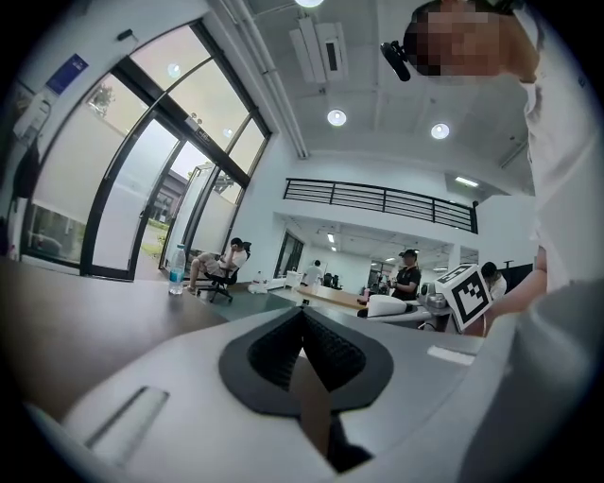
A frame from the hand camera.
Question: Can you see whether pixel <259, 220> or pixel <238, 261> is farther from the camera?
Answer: The more distant is pixel <259, 220>.

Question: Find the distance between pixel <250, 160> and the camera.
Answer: Looks like 3.26 m.

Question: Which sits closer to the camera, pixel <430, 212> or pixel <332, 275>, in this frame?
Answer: Closer: pixel <430, 212>

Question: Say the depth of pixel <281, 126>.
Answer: It's 3.40 m away.

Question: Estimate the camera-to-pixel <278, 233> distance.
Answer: Approximately 4.76 m.

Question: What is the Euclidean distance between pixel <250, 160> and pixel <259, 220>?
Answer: roughly 1.61 m

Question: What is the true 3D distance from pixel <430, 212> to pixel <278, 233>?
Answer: It comes to 4.69 m.

